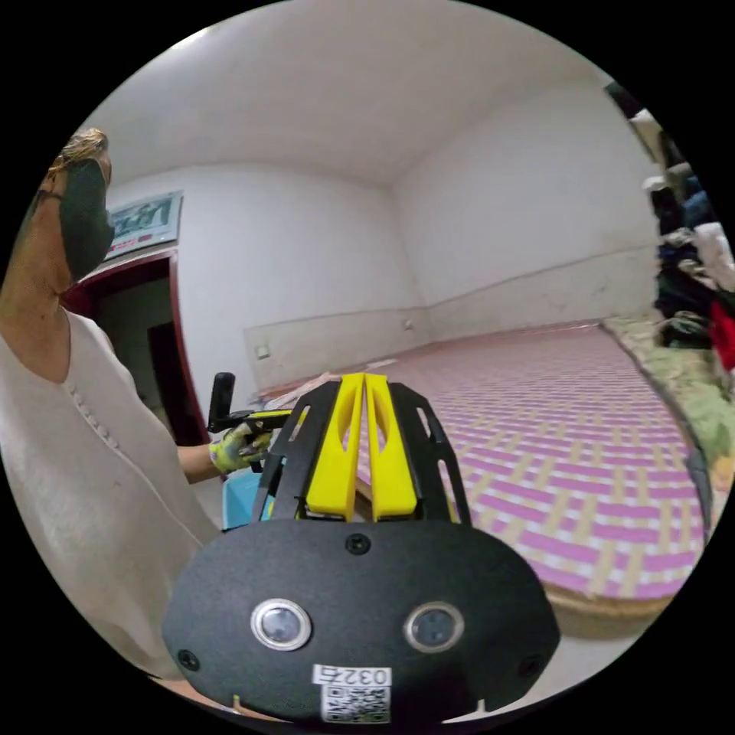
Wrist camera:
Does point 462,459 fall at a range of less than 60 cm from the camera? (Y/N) Y.
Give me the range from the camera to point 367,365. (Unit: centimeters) About 204.1 cm.
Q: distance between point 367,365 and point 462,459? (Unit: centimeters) About 176.4 cm.
